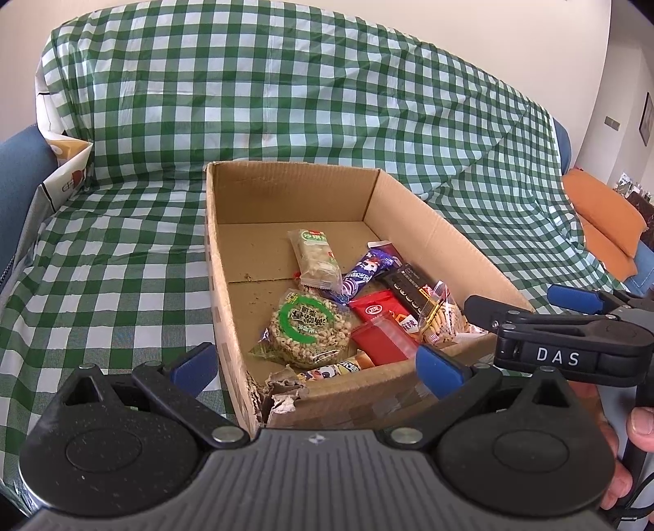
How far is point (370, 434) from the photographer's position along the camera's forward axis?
0.200ft

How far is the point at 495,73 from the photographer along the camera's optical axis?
82.1cm

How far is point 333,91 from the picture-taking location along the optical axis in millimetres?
598

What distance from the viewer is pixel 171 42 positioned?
17.07 inches

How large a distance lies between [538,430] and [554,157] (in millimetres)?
1395

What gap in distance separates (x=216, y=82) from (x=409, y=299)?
0.554 meters

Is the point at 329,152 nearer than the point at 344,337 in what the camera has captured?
No

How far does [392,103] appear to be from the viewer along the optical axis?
2.154ft

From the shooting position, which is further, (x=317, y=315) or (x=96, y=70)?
(x=96, y=70)

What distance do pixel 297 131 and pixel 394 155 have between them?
25.7cm

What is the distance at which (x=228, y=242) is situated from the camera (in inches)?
16.36

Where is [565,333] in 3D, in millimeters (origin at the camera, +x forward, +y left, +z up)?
(108, -118, -28)

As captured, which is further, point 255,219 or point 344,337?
point 255,219

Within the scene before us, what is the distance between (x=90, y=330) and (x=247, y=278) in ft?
0.690

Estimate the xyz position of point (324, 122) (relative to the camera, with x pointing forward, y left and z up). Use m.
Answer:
(0.622, -0.012, 0.339)

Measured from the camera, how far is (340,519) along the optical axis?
0.038 meters

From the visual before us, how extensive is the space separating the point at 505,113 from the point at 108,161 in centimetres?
116.0

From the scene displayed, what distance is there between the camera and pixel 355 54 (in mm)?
575

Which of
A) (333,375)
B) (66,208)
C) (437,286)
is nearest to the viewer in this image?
(333,375)

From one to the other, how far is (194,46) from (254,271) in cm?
50.4

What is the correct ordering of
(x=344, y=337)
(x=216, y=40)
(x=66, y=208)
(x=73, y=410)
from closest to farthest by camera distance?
(x=73, y=410)
(x=344, y=337)
(x=66, y=208)
(x=216, y=40)

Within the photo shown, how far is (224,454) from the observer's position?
0.175ft

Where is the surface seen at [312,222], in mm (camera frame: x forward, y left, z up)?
(501, 10, 84)
